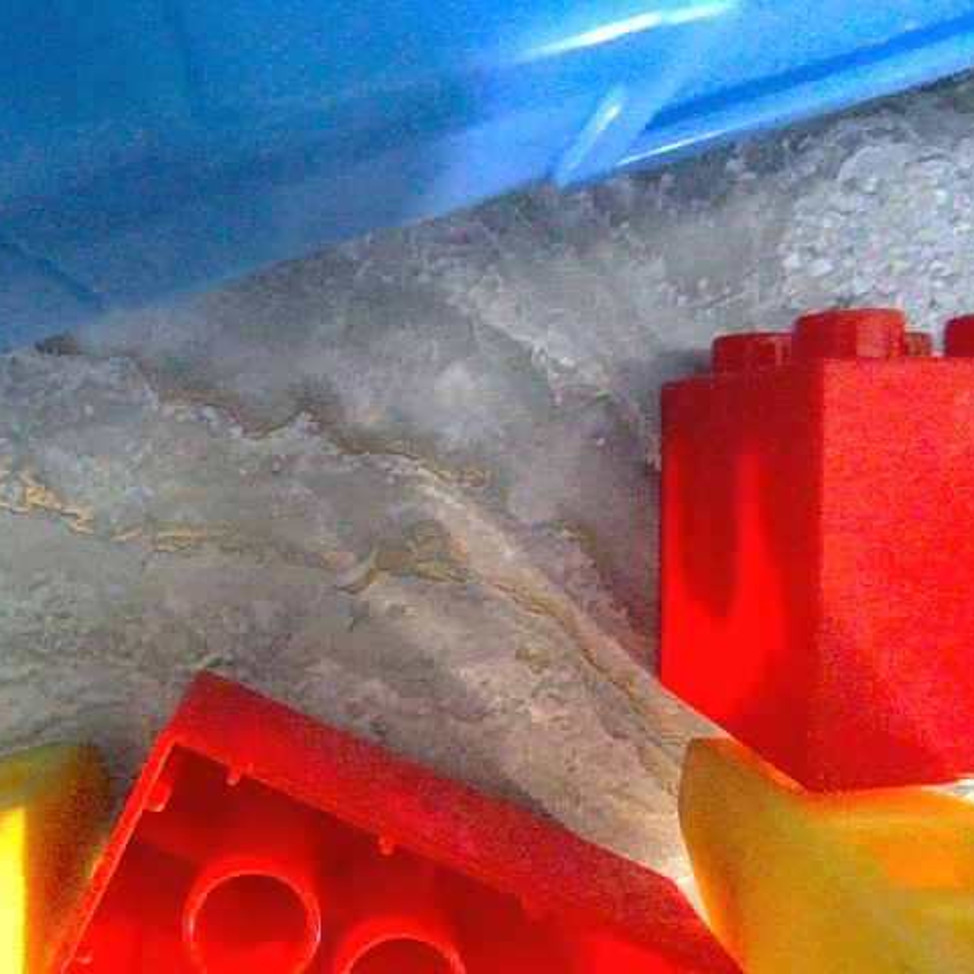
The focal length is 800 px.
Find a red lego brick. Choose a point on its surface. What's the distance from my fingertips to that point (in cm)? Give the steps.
Where the fingertips would meet: pixel (390, 787), depth ≈ 9.3 cm
Red lego brick: pixel (841, 461), depth ≈ 6.8 cm
Forward = object depth − fingertip depth = 6.8 − 9.3 = -2.5 cm
Right of the fingertips ≈ 3.8 cm
Down from the fingertips ≈ -3.7 cm
Total distance = √(forward² + right² + down²) = √((-2.5)² + 3.8² + (-3.7)²) = 5.9 cm
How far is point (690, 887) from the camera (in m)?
0.102
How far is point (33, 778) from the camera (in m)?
0.080
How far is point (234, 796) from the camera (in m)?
0.084
